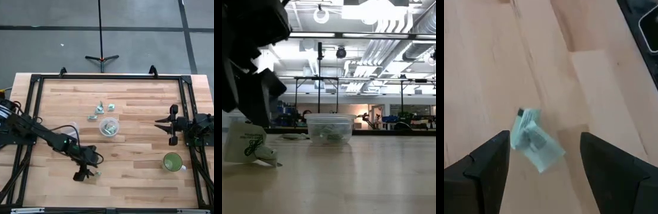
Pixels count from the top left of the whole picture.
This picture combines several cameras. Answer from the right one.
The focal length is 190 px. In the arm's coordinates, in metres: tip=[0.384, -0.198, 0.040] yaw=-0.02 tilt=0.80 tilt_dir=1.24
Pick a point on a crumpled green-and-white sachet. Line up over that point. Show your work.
Crumpled green-and-white sachet: pixel (534, 140)
Spot straight below the gripper: (528, 154)
Offset right in the picture ≈ 0.004 m
Offset up in the picture ≈ 0.009 m
Picture right, in the arm's axes = (cos(yaw), sin(yaw)) = (cos(-0.02), sin(-0.02)) = (1.000, -0.020)
Picture up, in the arm's axes = (-sin(yaw), cos(yaw)) = (0.020, 1.000)
Move = offset right × picture right + offset up × picture up = 0.004 × (1.000, -0.020) + 0.009 × (0.020, 1.000) = (0.004, 0.009) m
Goal = tip + move = (0.384, -0.198) + (0.004, 0.009) = (0.388, -0.189) m
Length of the move = √(0.004² + 0.009²) = 0.010 m
Already lined up (within 0.02 m)? 0.010 < 0.02, so yes
